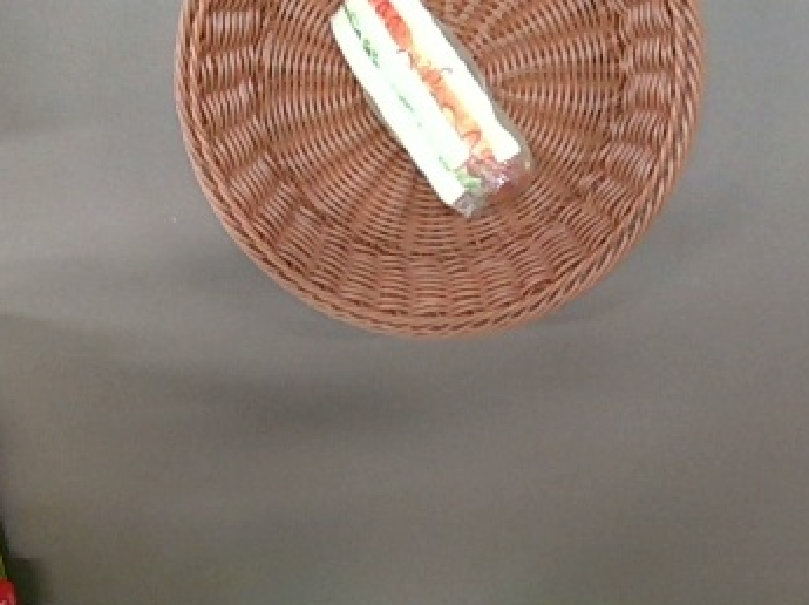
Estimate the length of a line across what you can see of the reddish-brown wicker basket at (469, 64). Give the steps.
Actual span ≈ 28.7 cm
Edges: (177, 64), (699, 64)
Span in the image = 699 - 177 = 522 px
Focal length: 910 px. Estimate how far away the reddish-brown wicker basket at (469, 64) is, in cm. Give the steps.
Depth = focal length · actual span / span in the image = 910 · 28.7 / 522 = 50.0 cm
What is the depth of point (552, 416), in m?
0.63
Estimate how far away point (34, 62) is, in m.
0.56
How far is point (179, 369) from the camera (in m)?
0.63
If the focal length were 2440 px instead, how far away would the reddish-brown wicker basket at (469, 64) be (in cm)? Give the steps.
Depth = focal length · actual span / span in the image = 2440 · 28.7 / 522 = 134.2 cm
